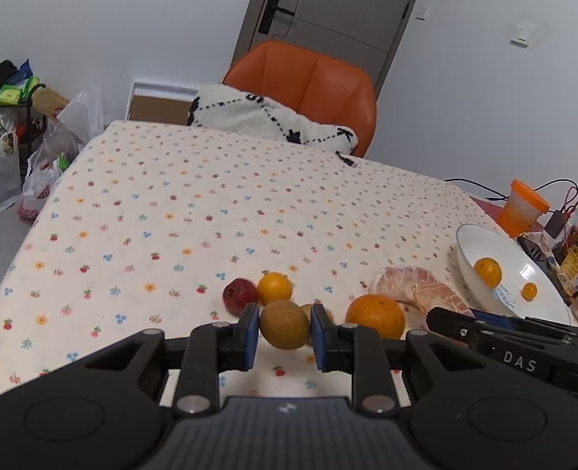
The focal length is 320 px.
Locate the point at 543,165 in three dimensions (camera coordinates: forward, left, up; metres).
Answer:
(0.814, -0.885, 0.243)

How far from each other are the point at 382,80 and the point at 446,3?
2.118 ft

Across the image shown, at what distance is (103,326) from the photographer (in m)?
0.165

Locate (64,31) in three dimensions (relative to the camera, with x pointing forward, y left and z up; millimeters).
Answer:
(1043, 1137, 1034)

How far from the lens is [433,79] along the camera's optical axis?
1.322 meters

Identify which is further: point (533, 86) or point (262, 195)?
point (533, 86)

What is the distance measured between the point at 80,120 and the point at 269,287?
4.760ft

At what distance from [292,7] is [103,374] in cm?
173.7

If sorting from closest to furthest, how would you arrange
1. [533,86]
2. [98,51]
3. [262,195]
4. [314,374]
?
[314,374] → [262,195] → [533,86] → [98,51]

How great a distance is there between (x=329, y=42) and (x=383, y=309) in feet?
5.554

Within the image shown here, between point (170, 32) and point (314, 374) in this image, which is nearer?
point (314, 374)

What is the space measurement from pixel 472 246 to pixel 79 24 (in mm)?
1815

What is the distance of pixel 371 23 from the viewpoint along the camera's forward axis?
1449 millimetres

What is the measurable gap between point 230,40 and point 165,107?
0.476 metres

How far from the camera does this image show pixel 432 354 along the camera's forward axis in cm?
8.0

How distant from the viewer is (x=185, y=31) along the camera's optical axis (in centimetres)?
127.8

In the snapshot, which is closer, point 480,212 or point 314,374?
point 314,374

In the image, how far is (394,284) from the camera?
271 millimetres

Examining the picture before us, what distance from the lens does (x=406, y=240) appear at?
370mm

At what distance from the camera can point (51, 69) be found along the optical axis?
3.722 ft

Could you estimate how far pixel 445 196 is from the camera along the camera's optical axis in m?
0.578

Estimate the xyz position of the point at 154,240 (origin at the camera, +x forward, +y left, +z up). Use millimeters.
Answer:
(241, 110, -4)

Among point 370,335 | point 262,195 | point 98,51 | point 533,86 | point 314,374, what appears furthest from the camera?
point 98,51
